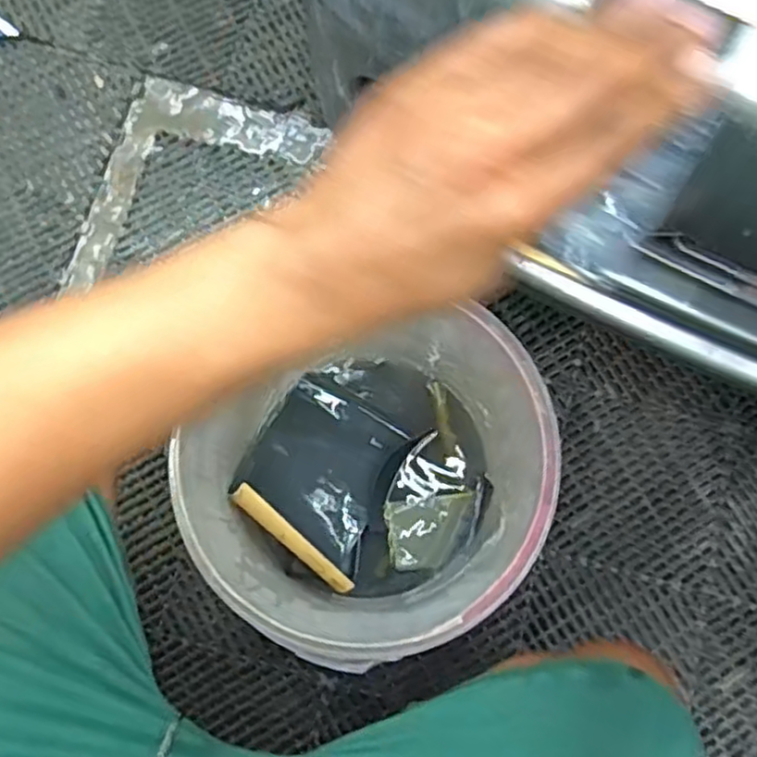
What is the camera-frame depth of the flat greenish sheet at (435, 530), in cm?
74.7
